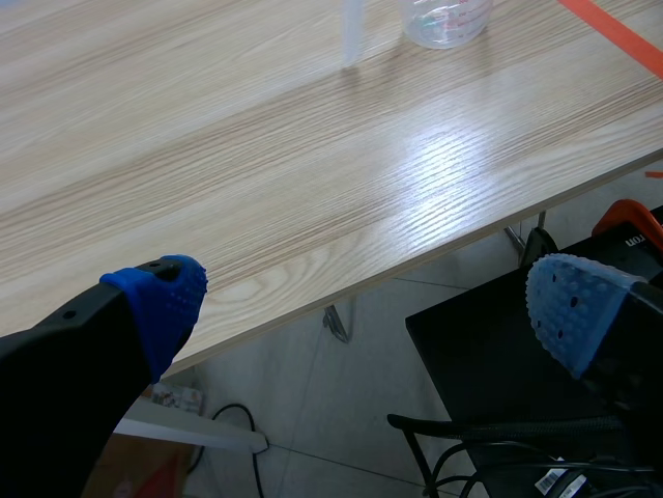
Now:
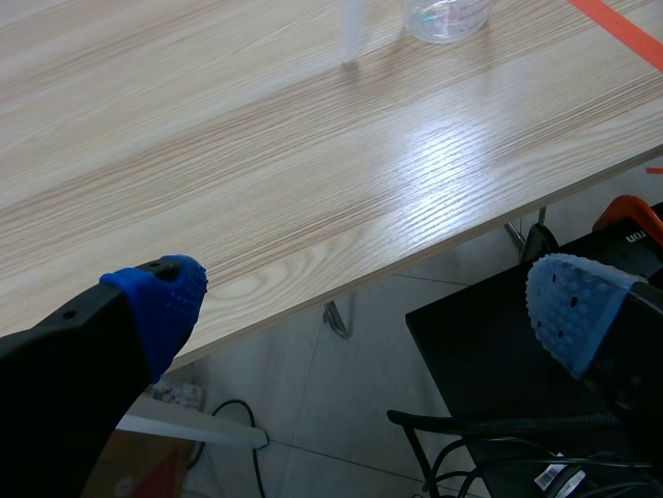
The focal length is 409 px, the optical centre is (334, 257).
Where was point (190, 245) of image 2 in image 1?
[190, 249]
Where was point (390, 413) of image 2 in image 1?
[390, 417]
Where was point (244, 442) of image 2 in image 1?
[244, 446]
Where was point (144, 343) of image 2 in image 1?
on the gripper
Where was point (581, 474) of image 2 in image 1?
[582, 479]
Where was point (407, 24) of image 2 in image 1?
[406, 30]
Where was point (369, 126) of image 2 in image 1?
[369, 130]
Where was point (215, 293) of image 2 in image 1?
[216, 297]
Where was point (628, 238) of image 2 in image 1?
[627, 242]
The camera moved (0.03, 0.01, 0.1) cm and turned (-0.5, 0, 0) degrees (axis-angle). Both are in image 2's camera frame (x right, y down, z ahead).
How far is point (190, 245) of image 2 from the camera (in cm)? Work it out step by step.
In image 1: (190, 249)
Lens distortion: small
With the camera's turn undone = (190, 249) rotated by (0.5, 0, 0) degrees = (190, 245)
Parallax in x = 190 − 190 = 0 px, too small to triangulate
Depth ≈ 30.4 cm
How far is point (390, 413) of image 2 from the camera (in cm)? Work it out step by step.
In image 1: (390, 417)
Lens distortion: small
With the camera's turn undone = (390, 417) rotated by (0.5, 0, 0) degrees = (390, 413)
Parallax in x = 390 − 390 = 0 px, too small to triangulate
Depth ≈ 52.5 cm
